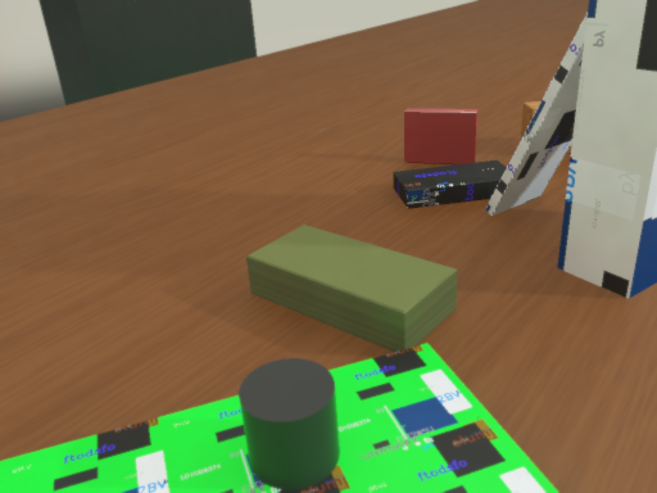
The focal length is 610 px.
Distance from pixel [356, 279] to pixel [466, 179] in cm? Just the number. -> 16.3
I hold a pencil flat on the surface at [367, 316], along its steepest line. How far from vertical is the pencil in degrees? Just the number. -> 0
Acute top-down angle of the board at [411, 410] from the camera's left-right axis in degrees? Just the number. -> 20
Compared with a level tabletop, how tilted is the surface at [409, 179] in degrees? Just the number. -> 1
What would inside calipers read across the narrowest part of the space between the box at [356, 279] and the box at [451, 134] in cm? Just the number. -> 17.3
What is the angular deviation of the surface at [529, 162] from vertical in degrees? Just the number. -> 25
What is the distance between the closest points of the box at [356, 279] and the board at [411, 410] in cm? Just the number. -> 0.4
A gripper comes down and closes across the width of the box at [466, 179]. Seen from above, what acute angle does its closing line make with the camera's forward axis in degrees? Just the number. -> 9
